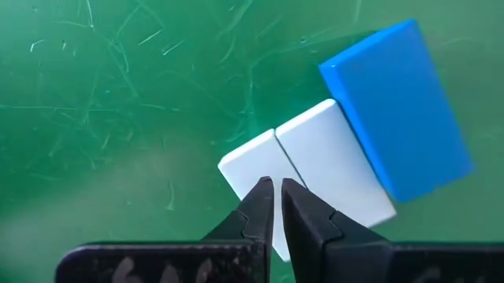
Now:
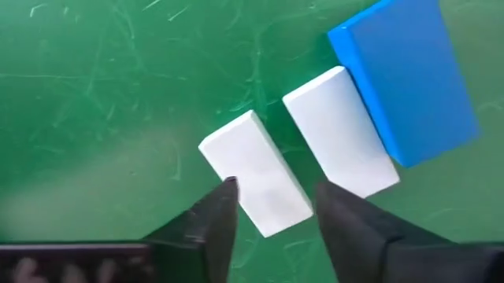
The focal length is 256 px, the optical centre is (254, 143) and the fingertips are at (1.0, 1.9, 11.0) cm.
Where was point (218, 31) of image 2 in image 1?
[212, 64]
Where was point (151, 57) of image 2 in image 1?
[146, 89]
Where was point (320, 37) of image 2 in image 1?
[312, 69]
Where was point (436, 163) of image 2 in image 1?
[434, 198]
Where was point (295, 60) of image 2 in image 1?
[287, 92]
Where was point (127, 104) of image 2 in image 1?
[122, 134]
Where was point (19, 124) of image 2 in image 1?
[16, 153]
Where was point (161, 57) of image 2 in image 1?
[156, 89]
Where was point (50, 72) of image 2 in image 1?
[47, 103]
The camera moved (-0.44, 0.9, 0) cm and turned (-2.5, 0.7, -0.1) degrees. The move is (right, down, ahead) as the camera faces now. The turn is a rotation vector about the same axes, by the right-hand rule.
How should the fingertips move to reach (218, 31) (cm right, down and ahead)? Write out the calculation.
Same point in image 1: (212, 64)
Lens distortion: small
Corrected for the turn = (212, 64) rotated by (2.5, -0.7, 0.1) degrees = (208, 51)
Shift in y = 51 - 31 = 20 px
Pixels from centre = 51 - 143 = -92 px
Depth = (focal length * move down - pixels from centre * move ahead) / shift = (256 * 0.9 - (-92) * 0) / 20 = (230.4 - 0) / 20 = 230.4 / 20 = 11.5 cm
Right of the camera = (x - centre x) * depth / focal length = (218 - 254) * 11.5 / 256 = -1.6 cm
Down from the camera = (y - centre y) * depth / focal length = (31 - 143) * 11.5 / 256 = -5.0 cm
From the fingertips = (right, down, depth) - fingertips = (-1.6, -5.0, 11.5) - (1.0, 1.9, 11.0) = (-2.6, -6.9, 0.5) cm
If I closed now, would that point be between the fingertips? no
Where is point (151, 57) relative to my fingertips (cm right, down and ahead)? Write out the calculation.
Same point in image 1: (146, 89)
Lens distortion: small
Corrected for the turn = (146, 89) rotated by (2.5, -0.7, 0.1) degrees = (141, 77)
Shift in y = 77 - 57 = 20 px
Pixels from centre = 77 - 143 = -66 px
Depth = (focal length * move down - pixels from centre * move ahead) / shift = (256 * 0.9 - (-66) * 0) / 20 = (230.4 - 0) / 20 = 230.4 / 20 = 11.5 cm
Right of the camera = (x - centre x) * depth / focal length = (151 - 254) * 11.5 / 256 = -4.6 cm
Down from the camera = (y - centre y) * depth / focal length = (57 - 143) * 11.5 / 256 = -3.9 cm
From the fingertips = (right, down, depth) - fingertips = (-4.6, -3.9, 11.5) - (1.0, 1.9, 11.0) = (-5.6, -5.8, 0.5) cm
If I closed now, would that point be between the fingertips? no
